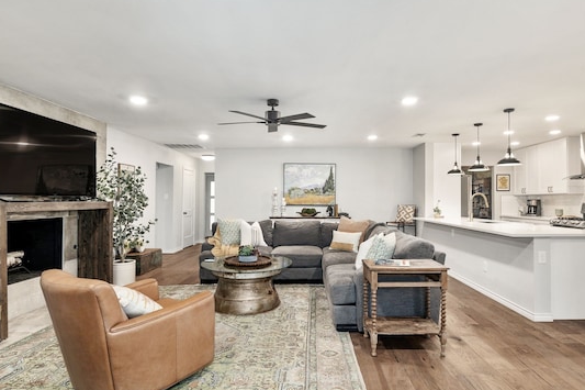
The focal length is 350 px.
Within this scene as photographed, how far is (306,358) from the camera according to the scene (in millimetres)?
2698

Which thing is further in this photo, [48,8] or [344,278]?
[344,278]

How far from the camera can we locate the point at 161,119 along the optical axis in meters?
5.22

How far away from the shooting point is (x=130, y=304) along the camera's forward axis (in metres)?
2.14

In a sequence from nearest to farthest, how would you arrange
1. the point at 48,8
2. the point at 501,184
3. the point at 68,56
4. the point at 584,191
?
the point at 48,8 < the point at 68,56 < the point at 584,191 < the point at 501,184

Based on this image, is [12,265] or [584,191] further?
[584,191]

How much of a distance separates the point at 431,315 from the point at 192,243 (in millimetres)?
7401

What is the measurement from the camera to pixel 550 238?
3.54m

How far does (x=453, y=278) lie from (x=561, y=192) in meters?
3.04

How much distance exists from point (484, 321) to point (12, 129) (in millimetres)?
5103

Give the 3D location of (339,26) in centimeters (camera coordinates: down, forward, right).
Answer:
(-116, 244, 33)

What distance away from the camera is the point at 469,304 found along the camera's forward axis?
4028mm

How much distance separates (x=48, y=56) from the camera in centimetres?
306

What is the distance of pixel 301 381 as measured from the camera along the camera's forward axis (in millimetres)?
2352

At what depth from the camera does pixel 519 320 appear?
352 cm

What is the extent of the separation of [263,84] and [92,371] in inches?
110

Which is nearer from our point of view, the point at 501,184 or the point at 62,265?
the point at 62,265

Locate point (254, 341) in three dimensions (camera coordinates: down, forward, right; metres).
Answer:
(1.27, 3.03, -0.33)

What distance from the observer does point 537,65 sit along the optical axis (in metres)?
3.00

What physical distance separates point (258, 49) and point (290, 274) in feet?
10.4

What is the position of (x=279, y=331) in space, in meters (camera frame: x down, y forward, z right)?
(1.27, 3.25, -0.12)

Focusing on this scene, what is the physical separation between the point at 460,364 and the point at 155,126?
17.2 feet

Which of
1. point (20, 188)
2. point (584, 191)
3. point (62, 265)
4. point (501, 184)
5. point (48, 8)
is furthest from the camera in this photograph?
point (501, 184)
